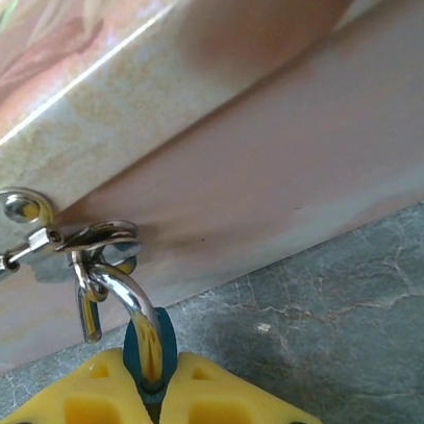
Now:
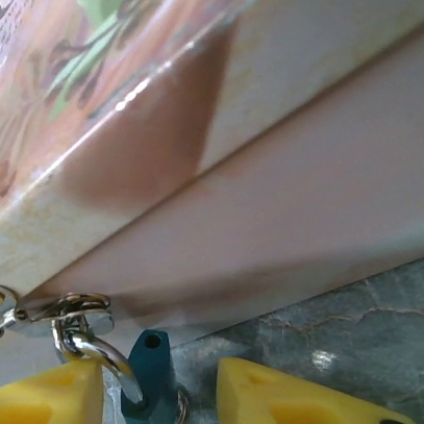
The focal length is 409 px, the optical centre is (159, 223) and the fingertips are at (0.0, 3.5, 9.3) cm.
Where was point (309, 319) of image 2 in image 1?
[333, 307]
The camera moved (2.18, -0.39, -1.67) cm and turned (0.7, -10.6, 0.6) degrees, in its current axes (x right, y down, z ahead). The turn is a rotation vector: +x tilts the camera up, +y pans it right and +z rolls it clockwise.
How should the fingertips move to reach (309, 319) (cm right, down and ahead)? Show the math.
Match in image 1: (333, 307)
Lens distortion: small
Corrected for the turn = (333, 307) rotated by (-0.7, 10.6, -0.6) degrees = (433, 319)
Disparity in x = 433 − 309 = 124 px
Pixels from centre = 433 − 159 = 274 px
Depth = (focal length × move right − pixels from centre × move ahead) ÷ disparity = (409 × 2.18 − 274 × (-1.67)) ÷ 124 = (891.62 − (-457.58)) ÷ 124 = 1349.2 ÷ 124 = 10.9 cm
Right of the camera = (x − centre x) × depth ÷ focal length = (309 − 159) × 10.9 ÷ 409 = 4.0 cm
Down from the camera = (y − centre y) × depth ÷ focal length = (319 − 223) × 10.9 ÷ 409 = 2.6 cm
Offset = (right, down, depth) − fingertips = (4.0, 2.6, 10.9) − (0.0, 3.5, 9.3) = (4.0, -0.9, 1.6) cm
Between the fingers? no
